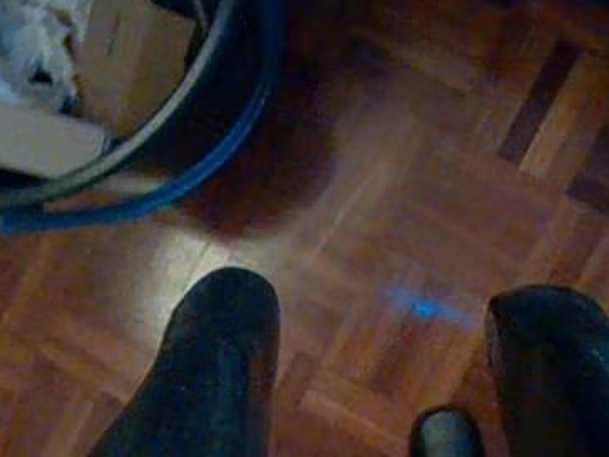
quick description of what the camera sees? A view down at a wooden parquet floor, with dark gripper fingers at the bottom edge and a blue-rimmed bin holding cardboard and crumpled whitish material at the upper left.
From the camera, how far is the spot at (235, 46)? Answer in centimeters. 39.1
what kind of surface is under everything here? wooden parquet floor
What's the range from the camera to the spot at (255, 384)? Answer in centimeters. 7.5
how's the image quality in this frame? It's dim, blurry and grainy, with a glare patch on the left and a small blue light spot on the right.
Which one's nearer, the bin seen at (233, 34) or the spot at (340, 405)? bin seen at (233, 34)
